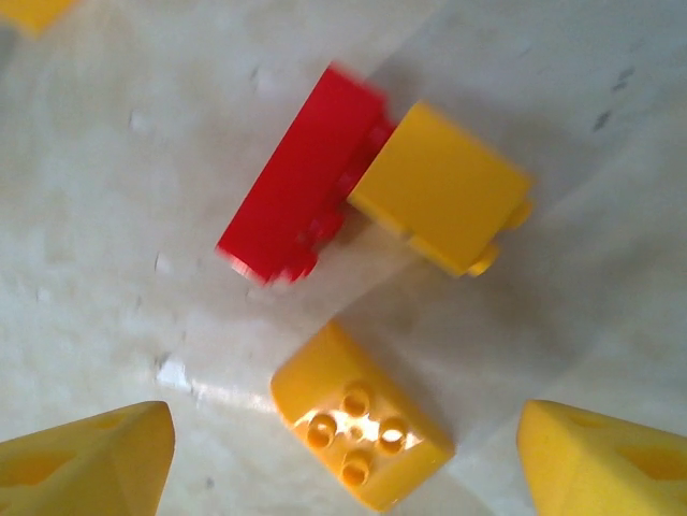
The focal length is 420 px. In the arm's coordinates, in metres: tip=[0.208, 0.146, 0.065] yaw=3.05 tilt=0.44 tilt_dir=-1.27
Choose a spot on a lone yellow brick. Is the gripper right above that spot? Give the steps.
Lone yellow brick: pixel (360, 435)
Going straight down, the gripper lands at: (368, 366)
Offset right in the image ≈ -0.002 m
Offset up in the image ≈ -0.021 m
Image right, in the arm's axes = (cos(yaw), sin(yaw)) = (cos(3.05), sin(3.05)) = (-0.996, 0.091)
Image up, in the arm's axes = (-sin(yaw), cos(yaw)) = (-0.091, -0.996)
Move = offset right × image right + offset up × image up = -0.002 × (-0.996, 0.091) + (-0.021) × (-0.091, -0.996) = (0.004, 0.021) m
New position = tip + move = (0.208, 0.146) + (0.004, 0.021) = (0.212, 0.167) m
Distance to move = √(0.004² + 0.021²) = 0.021 m
Lined up (within 0.02 m)? 0.021 ≥ 0.02, so no
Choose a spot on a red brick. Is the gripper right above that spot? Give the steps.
Red brick: pixel (306, 183)
Going straight down, the gripper lands at: (368, 366)
Offset right in the image ≈ -0.016 m
Offset up in the image ≈ 0.056 m
Image right, in the arm's axes = (cos(yaw), sin(yaw)) = (cos(3.05), sin(3.05)) = (-0.996, 0.091)
Image up, in the arm's axes = (-sin(yaw), cos(yaw)) = (-0.091, -0.996)
Move = offset right × image right + offset up × image up = -0.016 × (-0.996, 0.091) + 0.056 × (-0.091, -0.996) = (0.011, -0.057) m
New position = tip + move = (0.208, 0.146) + (0.011, -0.057) = (0.219, 0.089) m
Distance to move = √(0.011² + (-0.057)²) = 0.058 m
Lined up (within 0.02 m)? 0.058 ≥ 0.02, so no
